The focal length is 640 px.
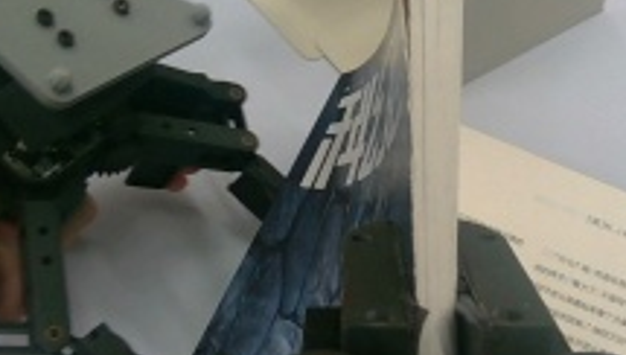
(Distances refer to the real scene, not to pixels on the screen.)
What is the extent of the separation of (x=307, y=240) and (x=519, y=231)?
0.097 metres

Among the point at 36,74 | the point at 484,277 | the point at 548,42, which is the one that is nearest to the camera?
the point at 484,277

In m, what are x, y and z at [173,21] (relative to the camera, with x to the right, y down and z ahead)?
(-0.040, -0.045, 0.193)

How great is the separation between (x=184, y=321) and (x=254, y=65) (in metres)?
0.161

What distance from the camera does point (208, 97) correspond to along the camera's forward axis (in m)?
0.262

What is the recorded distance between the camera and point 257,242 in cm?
23.8

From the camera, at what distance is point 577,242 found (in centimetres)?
25.4

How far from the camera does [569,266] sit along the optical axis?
0.248 metres

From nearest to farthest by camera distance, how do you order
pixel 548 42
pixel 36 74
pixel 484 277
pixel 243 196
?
pixel 484 277
pixel 36 74
pixel 243 196
pixel 548 42

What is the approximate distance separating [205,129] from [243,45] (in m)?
0.145

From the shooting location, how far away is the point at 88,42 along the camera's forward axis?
181 millimetres

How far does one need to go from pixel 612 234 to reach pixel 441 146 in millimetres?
208

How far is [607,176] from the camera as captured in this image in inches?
10.65

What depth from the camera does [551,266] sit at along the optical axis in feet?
0.820

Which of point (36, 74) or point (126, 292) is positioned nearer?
point (36, 74)

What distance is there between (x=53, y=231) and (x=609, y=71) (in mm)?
260

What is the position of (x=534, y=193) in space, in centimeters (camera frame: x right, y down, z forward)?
(9.8, 0.7, 27.4)

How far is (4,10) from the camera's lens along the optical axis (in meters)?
0.173

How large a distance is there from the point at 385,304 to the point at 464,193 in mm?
212

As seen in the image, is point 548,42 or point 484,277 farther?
point 548,42

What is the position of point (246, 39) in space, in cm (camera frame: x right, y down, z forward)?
(-3.9, -8.1, 39.0)

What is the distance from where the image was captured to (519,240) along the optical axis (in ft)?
0.858

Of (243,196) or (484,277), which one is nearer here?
(484,277)
